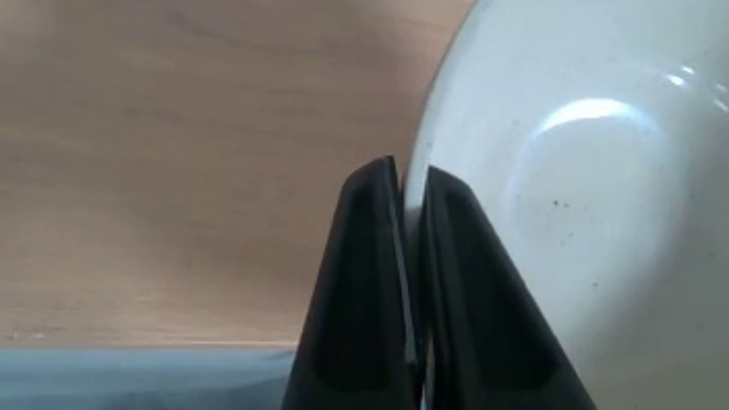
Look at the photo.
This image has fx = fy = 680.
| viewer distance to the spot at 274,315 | 0.208 meters. |
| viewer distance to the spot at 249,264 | 0.208 meters. |
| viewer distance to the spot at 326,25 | 0.242 meters. |
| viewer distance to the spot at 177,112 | 0.211 meters. |
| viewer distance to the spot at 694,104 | 0.183 meters. |
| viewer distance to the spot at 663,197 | 0.188 meters. |
